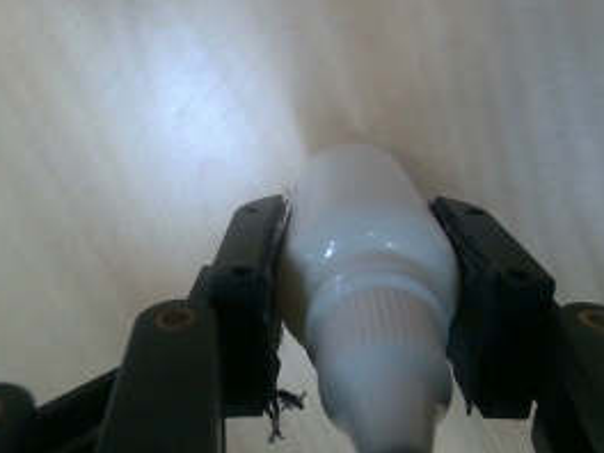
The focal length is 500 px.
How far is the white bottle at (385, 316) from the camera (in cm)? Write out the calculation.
Real size ≈ 2.8 cm
Edges: (281, 310), (450, 321)
Size in pixels = √((450 - 281)² + (321 - 310)²) = 169 px
Distance = focal length · real size / size in pixels = 500 · 2.8 / 169 = 8.3 cm
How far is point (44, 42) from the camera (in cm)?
13.0
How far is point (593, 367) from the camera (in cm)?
6.1
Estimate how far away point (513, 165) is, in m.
0.14
